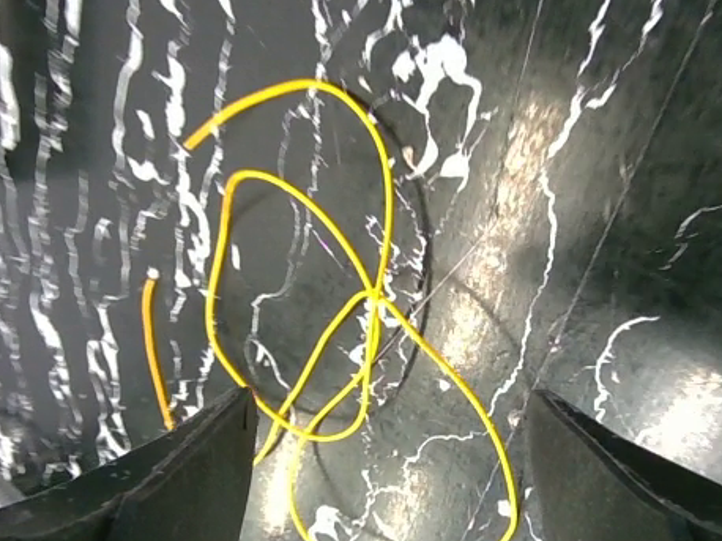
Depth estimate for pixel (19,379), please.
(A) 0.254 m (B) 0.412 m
(B)
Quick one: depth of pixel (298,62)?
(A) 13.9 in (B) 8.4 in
(B)
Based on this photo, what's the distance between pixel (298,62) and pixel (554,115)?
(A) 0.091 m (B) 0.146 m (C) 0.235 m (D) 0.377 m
(A)
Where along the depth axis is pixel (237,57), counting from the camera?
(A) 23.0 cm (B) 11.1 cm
(A)
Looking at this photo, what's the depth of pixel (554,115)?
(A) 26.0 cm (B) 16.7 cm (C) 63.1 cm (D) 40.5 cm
(B)
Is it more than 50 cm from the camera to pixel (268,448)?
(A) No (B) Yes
(A)
